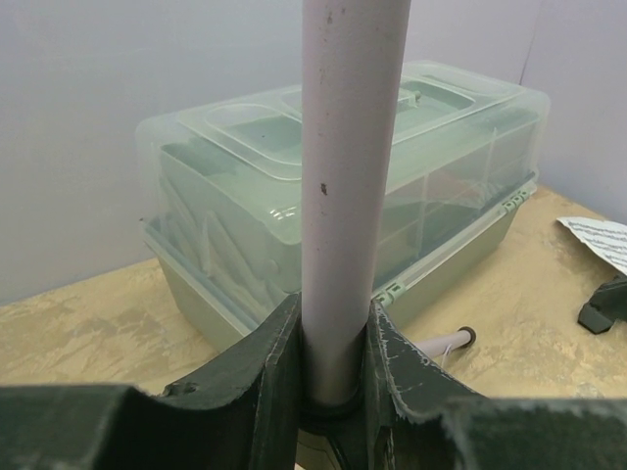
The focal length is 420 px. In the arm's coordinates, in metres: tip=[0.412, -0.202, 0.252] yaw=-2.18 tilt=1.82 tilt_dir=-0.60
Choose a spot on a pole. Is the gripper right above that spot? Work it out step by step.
Pole: pixel (353, 28)
Going straight down, the gripper lands: below the image
Gap right in the image: about 0.001 m
Gap up in the image: about -0.029 m, after correcting for the viewing angle (in raw pixels, the point is above the landing spot)
Image right, in the arm's axes = (cos(yaw), sin(yaw)) = (cos(-2.18), sin(-2.18)) = (-0.572, -0.820)
Image up, in the arm's axes = (-sin(yaw), cos(yaw)) = (0.820, -0.572)
Move = gap right * image right + gap up * image up = 0.001 * (-0.572, -0.820) + (-0.029) * (0.820, -0.572) = (-0.024, 0.016) m
Target = tip + move = (0.412, -0.202) + (-0.024, 0.016) = (0.388, -0.186) m
Distance to move = sqrt((-0.024)^2 + 0.016^2) = 0.029 m
Lined up (within 0.02 m)? 0.029 >= 0.02, so no
